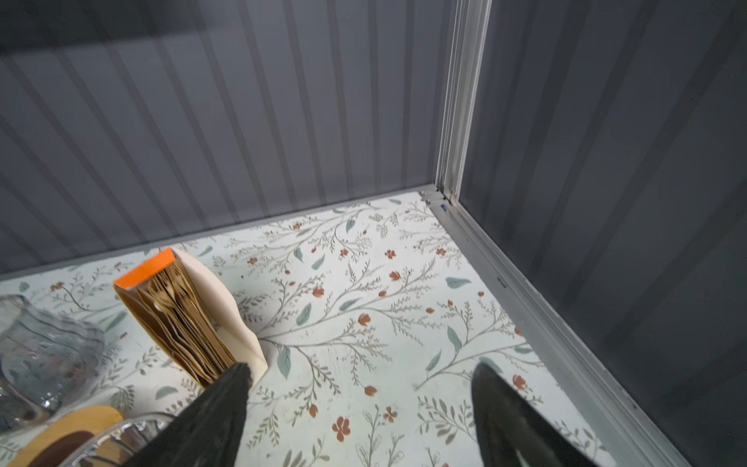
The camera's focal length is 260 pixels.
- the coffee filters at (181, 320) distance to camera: 24 cm
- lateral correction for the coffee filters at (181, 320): Left
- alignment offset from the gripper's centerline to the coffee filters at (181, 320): 16 cm to the left / 9 cm down
